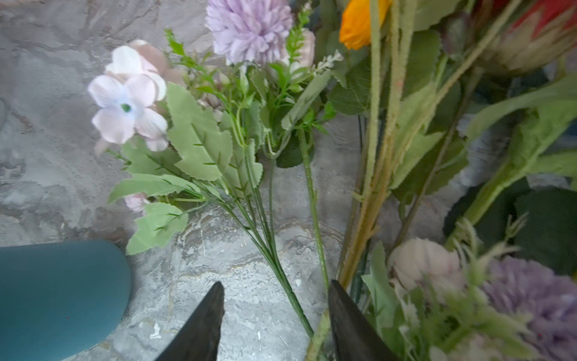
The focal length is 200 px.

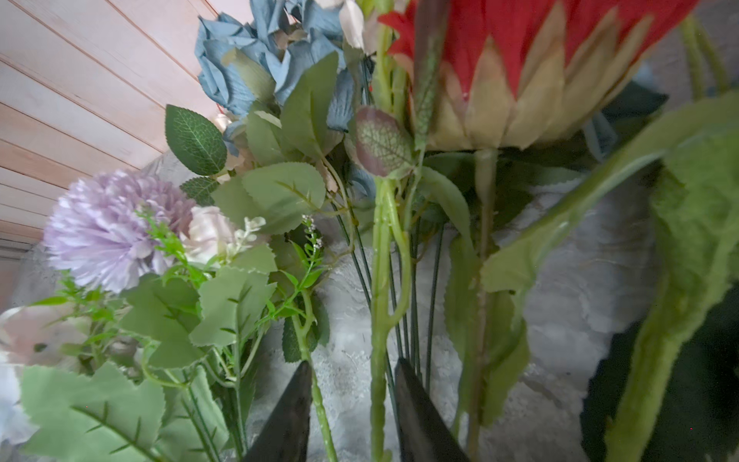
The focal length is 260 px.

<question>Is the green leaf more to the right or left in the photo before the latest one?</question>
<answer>Left.</answer>
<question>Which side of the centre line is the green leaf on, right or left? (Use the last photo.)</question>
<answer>Left.</answer>
